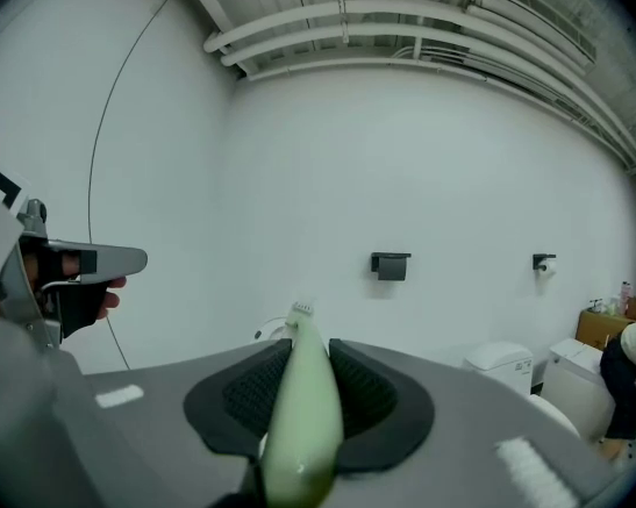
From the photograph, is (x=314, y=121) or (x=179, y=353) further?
(x=314, y=121)

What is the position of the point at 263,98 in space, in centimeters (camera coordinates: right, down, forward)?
(-41.7, -122.8, 106.9)

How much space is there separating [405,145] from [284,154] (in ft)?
2.426

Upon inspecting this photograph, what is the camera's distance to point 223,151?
3.576ft

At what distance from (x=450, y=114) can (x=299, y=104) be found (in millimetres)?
1049

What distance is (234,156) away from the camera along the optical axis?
3.516 ft

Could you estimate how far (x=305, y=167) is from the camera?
980 millimetres

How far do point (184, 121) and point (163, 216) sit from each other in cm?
60.5

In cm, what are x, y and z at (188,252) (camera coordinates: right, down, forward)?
(-76.3, -0.7, 89.1)

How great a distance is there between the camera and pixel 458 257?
2.667 feet

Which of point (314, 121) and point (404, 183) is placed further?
point (314, 121)

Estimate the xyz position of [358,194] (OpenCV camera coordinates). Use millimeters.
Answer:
(224, -324, 921)

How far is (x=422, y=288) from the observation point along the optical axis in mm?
841

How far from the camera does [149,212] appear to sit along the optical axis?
2.055 feet

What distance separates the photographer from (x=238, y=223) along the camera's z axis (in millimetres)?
1034

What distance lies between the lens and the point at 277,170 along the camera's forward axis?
101.0 centimetres

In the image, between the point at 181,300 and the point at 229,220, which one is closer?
the point at 181,300

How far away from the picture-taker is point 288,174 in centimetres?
99.5

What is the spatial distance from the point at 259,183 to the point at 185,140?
1.780ft

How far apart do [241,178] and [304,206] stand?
0.494 m

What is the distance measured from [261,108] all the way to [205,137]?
47.7 cm
